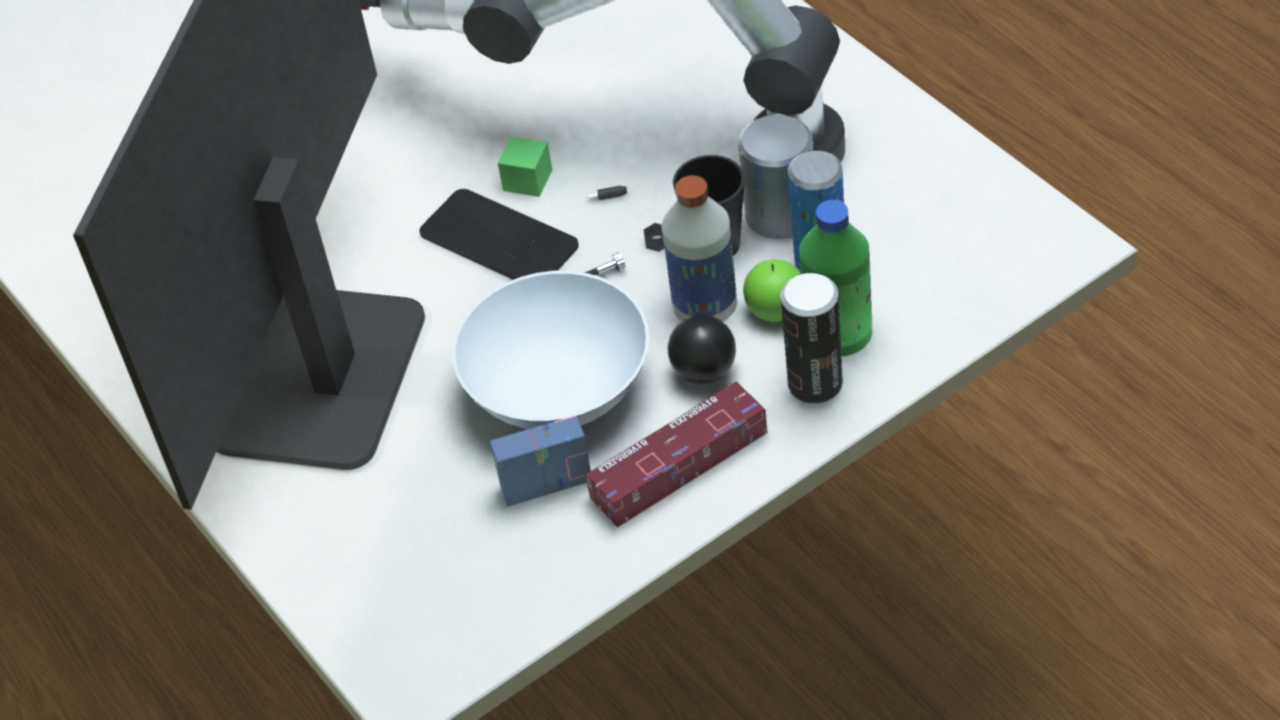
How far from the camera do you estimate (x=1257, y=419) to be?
311.4cm

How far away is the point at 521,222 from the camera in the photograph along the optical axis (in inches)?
96.55

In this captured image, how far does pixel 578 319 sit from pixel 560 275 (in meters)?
0.048

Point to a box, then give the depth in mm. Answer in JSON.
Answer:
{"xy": [676, 453], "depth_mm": 2196}

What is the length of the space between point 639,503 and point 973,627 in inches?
34.88

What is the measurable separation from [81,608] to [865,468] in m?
1.045

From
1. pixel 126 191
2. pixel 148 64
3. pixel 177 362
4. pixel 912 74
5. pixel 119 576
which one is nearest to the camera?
pixel 126 191

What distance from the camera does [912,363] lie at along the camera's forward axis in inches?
90.01

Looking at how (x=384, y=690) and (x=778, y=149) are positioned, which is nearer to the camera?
(x=384, y=690)

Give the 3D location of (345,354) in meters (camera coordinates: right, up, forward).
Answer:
(-0.289, 0.005, 2.326)

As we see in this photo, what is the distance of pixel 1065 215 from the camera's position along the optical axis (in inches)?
94.24

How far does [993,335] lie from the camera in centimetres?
229.9

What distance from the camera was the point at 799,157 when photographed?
2295mm

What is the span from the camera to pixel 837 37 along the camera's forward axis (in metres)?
2.398

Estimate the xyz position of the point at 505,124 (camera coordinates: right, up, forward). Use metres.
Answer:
(-0.146, 0.255, 2.564)

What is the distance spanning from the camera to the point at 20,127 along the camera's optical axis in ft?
8.658

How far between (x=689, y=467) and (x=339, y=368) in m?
0.369

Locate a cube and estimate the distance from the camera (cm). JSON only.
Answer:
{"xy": [525, 166], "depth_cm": 245.8}

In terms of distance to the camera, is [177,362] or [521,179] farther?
[521,179]
